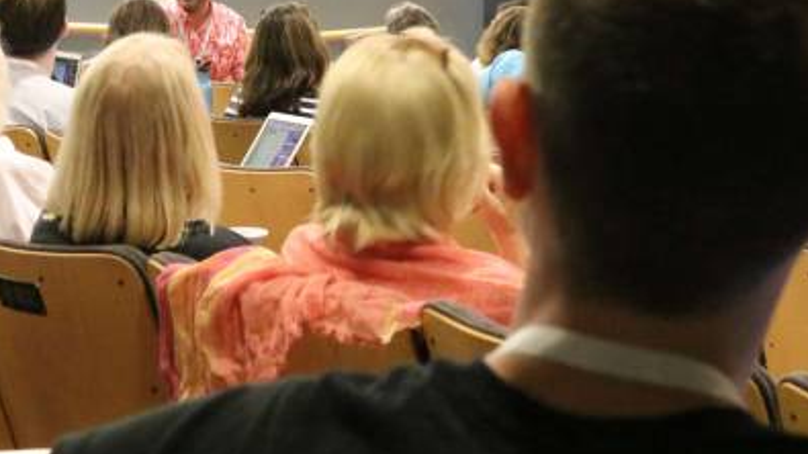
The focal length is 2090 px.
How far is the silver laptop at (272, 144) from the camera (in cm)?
559.2
